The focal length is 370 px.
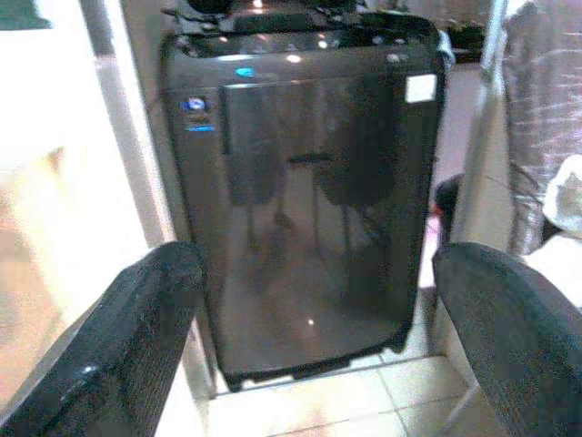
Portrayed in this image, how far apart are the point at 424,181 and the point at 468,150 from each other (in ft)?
0.403

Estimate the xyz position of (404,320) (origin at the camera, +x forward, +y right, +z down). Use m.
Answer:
(1.010, 0.305, 0.282)

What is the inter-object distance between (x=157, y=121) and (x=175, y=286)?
2.153 ft

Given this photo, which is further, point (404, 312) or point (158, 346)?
point (404, 312)

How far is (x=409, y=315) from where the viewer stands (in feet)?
3.304

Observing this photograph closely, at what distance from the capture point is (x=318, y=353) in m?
0.981

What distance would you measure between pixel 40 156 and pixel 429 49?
0.688m

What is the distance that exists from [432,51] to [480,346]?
2.553ft

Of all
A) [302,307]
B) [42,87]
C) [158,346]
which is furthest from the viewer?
[302,307]

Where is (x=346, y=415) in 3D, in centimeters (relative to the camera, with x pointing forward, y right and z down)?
(89.2, 13.3, 47.8)

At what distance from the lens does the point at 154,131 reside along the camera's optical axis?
662 millimetres

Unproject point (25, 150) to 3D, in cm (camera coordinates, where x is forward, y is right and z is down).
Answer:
(39.1, -28.1, -7.0)

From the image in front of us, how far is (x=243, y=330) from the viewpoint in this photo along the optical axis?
2.943 ft

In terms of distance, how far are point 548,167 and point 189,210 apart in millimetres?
601

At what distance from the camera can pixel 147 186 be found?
61.6 centimetres

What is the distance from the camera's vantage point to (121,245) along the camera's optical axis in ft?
1.847

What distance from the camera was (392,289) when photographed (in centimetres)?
94.9

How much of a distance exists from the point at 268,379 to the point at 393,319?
0.367 metres

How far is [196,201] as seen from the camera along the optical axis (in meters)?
0.731

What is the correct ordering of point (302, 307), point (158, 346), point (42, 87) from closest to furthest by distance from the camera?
point (158, 346) < point (42, 87) < point (302, 307)

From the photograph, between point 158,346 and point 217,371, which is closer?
point 158,346

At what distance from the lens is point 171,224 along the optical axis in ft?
2.350

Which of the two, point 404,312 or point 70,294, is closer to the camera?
point 70,294
